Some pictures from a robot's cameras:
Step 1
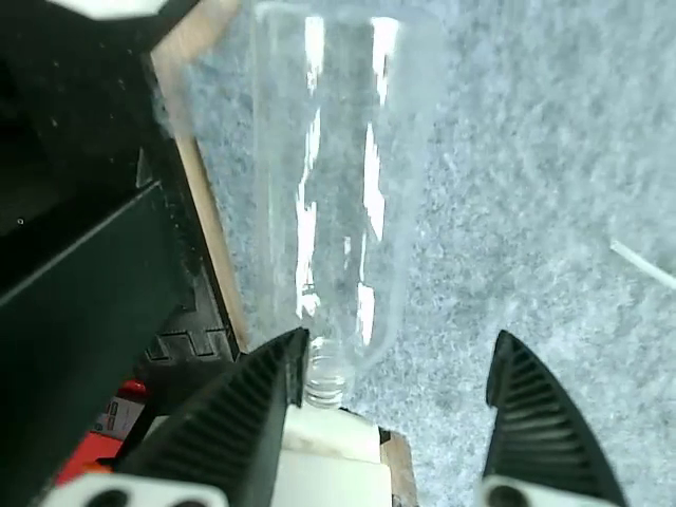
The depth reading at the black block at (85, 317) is 10.5 cm.
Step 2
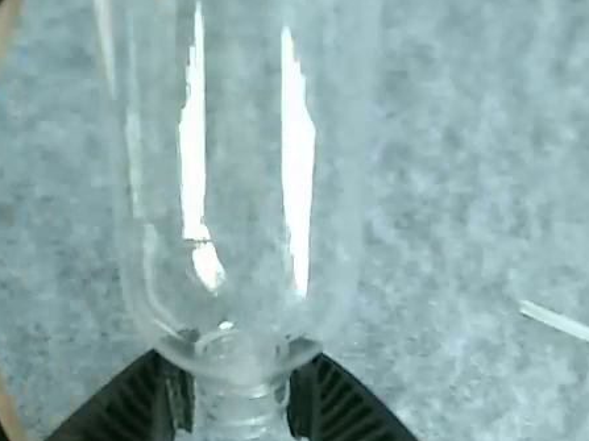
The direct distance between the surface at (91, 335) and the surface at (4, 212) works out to 3.3 cm.
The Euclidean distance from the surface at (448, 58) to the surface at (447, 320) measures 5.6 cm.
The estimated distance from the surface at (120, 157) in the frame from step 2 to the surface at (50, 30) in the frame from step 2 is 2.7 cm.
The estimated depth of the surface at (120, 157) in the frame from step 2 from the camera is 12.3 cm.
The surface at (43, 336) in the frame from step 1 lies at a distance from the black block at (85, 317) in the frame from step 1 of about 1.3 cm.
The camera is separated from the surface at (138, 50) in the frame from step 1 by 12.8 cm.
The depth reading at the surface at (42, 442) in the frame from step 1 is 8.9 cm.
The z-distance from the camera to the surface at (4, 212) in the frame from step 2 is 12.7 cm.
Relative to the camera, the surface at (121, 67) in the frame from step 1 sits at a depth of 13.0 cm.
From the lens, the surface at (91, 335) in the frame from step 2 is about 13.4 cm away.
